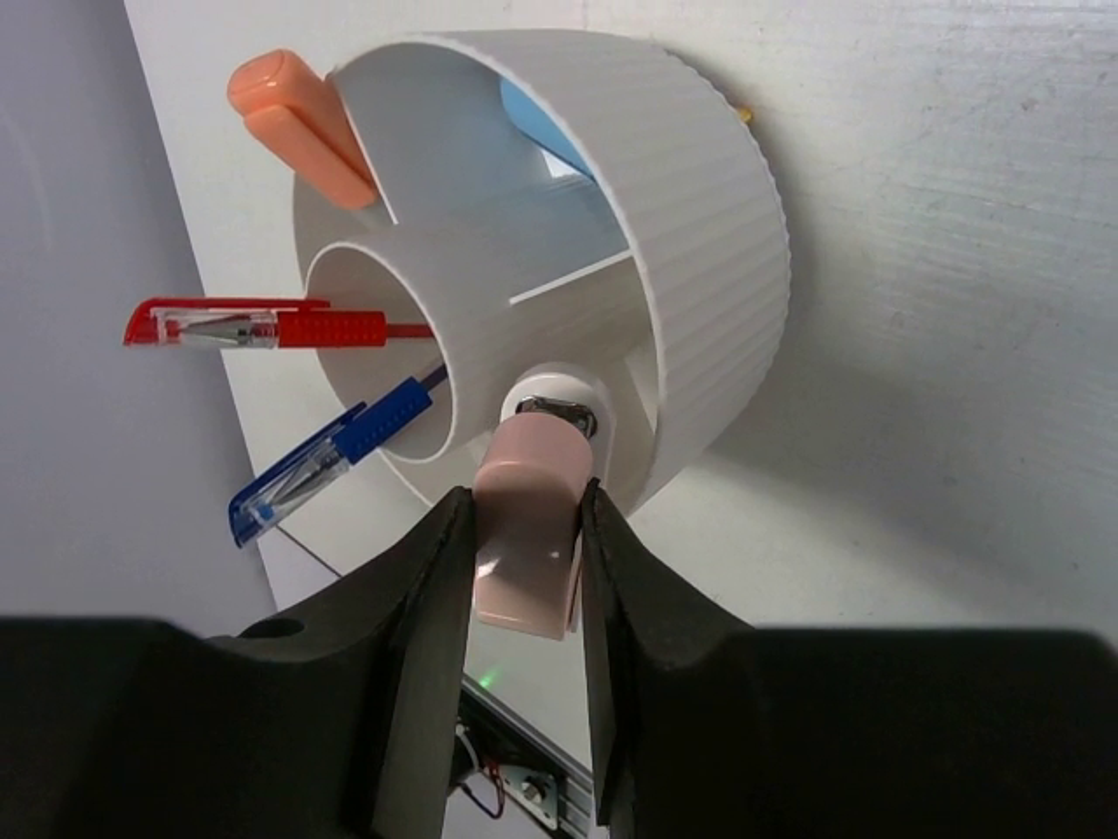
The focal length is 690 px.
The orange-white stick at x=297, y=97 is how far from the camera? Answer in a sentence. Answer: Measured from the camera, the orange-white stick at x=297, y=97 is 6.7 inches away.
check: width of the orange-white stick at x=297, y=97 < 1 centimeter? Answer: Nope
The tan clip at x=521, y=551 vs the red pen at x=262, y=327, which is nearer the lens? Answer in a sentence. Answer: For the tan clip at x=521, y=551 versus the red pen at x=262, y=327, closer to the camera is the tan clip.
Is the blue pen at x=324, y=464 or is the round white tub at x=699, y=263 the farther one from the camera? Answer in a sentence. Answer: Of the blue pen at x=324, y=464 and the round white tub at x=699, y=263, the camera is farther from the blue pen.
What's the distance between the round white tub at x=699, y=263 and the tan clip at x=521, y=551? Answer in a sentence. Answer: A string stretched from the round white tub at x=699, y=263 to the tan clip at x=521, y=551 would measure 3.0 inches.
